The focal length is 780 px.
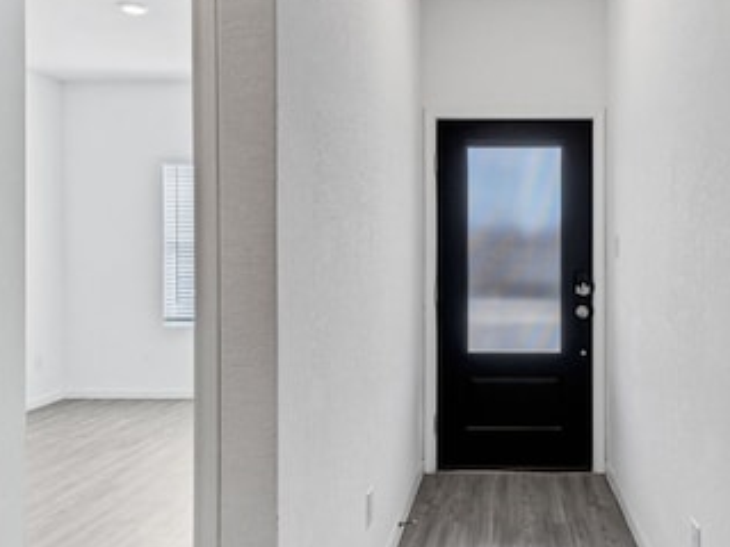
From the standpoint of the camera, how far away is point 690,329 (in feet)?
7.54

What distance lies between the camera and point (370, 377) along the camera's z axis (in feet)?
9.29

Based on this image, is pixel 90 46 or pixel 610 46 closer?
pixel 610 46

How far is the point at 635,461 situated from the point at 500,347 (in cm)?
116

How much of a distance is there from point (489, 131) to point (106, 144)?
13.2 ft

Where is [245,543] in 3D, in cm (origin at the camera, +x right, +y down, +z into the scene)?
(-23, 53, 160)

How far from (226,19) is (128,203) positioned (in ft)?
18.8

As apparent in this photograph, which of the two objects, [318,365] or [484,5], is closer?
[318,365]

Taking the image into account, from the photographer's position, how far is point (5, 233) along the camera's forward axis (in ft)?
8.78

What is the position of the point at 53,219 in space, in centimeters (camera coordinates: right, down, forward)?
(-254, -46, 701)

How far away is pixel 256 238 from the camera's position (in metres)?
1.59

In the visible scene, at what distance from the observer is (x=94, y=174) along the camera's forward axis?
708 centimetres

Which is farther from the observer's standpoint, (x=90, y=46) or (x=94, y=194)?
(x=94, y=194)

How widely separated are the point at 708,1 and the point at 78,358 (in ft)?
20.6

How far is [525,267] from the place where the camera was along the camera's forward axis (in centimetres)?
426

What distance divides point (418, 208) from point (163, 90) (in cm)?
361

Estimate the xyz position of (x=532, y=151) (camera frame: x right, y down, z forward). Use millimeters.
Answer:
(941, -684, 4227)

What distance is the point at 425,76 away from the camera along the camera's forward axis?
4281 millimetres

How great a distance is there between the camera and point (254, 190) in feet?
5.22

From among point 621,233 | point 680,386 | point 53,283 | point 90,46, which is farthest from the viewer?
point 53,283

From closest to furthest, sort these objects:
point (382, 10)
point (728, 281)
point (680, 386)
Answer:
point (728, 281)
point (680, 386)
point (382, 10)

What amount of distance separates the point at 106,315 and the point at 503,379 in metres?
4.06

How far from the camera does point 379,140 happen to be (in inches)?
118
